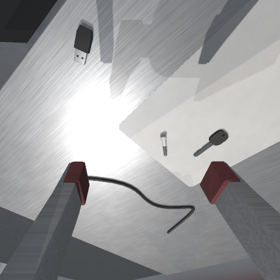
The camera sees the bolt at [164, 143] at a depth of 220 mm.
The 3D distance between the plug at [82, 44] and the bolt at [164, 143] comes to 165 mm.
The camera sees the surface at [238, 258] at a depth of 608 mm.
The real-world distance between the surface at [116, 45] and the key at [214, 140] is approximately 195 mm.
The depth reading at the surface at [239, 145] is 251 mm.
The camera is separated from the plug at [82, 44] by 133 mm.
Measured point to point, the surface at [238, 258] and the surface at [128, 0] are 871 mm apart.
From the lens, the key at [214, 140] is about 234 mm away.
